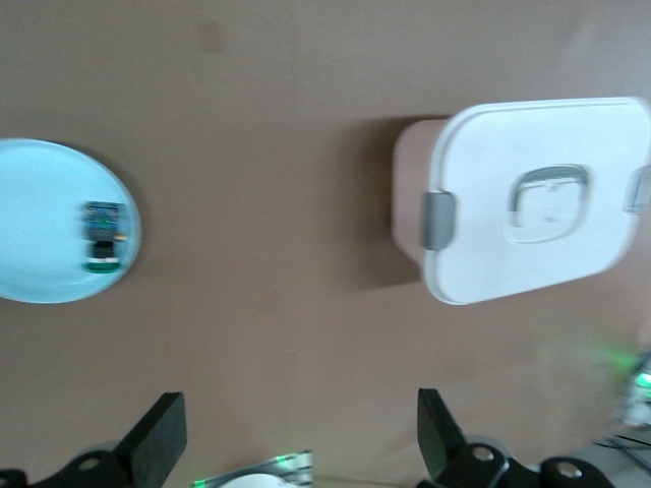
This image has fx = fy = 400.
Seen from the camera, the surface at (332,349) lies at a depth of 62.8 centimetres.
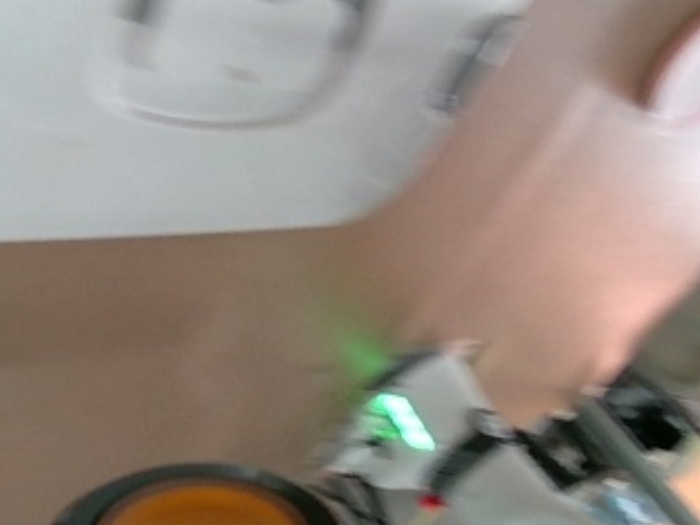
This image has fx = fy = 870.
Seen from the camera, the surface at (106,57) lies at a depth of 33.9 centimetres.
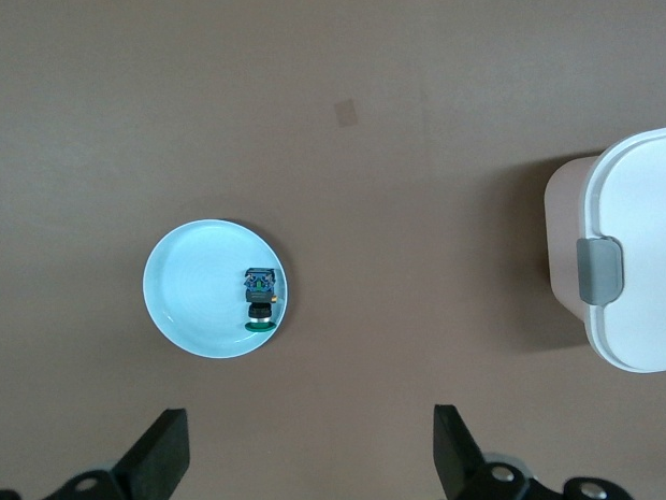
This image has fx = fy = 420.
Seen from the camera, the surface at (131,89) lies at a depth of 50.9 centimetres.
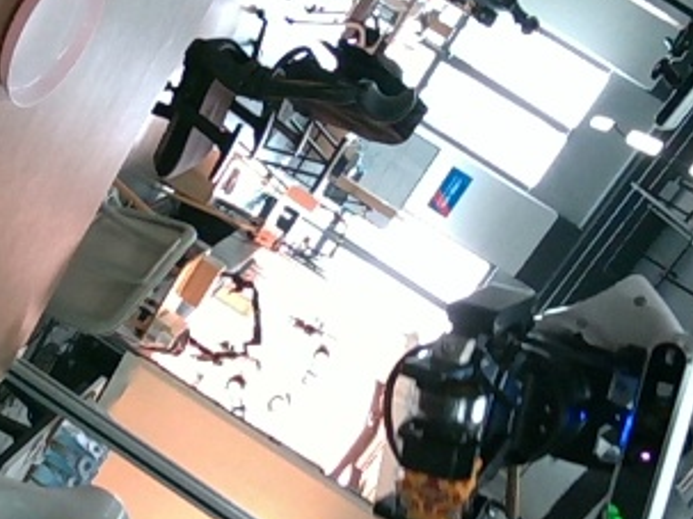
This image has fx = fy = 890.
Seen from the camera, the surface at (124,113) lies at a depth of 144.6 centimetres.
